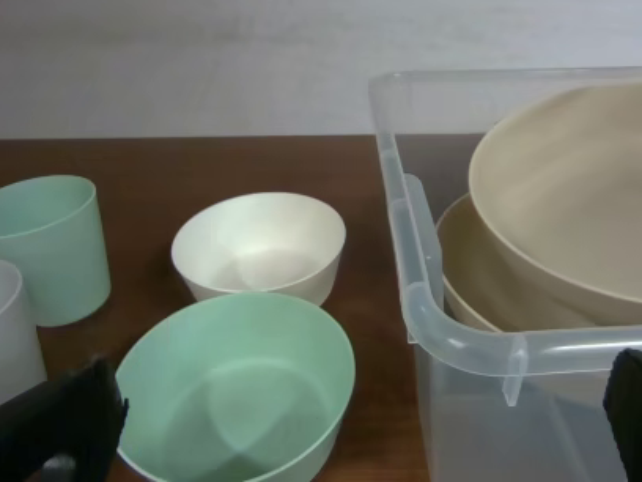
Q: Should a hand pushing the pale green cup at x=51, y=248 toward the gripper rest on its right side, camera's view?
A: No
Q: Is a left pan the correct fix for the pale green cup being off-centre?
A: Yes
